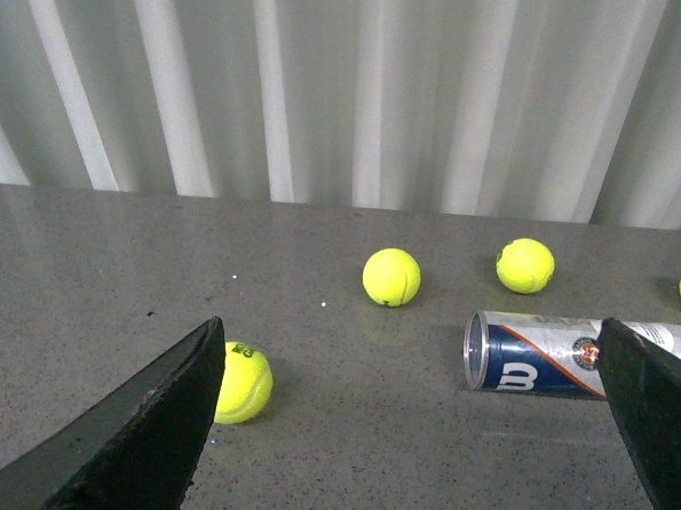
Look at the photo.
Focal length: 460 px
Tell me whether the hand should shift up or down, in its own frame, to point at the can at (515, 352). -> Down
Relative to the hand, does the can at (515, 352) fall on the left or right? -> Right
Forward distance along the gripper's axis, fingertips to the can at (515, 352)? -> 210 mm
